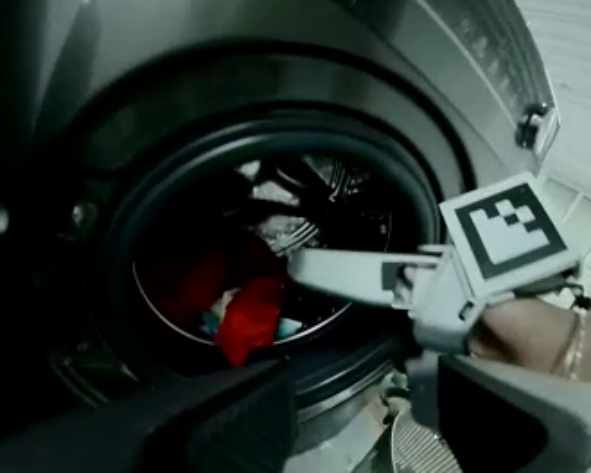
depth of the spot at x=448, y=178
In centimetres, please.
23.3

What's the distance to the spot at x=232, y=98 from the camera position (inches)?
6.0

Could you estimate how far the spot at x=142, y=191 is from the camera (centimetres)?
17.0

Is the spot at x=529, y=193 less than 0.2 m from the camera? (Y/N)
Y

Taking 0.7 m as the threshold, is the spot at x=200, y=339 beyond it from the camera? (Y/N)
N

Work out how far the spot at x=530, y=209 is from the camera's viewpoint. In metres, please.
0.115

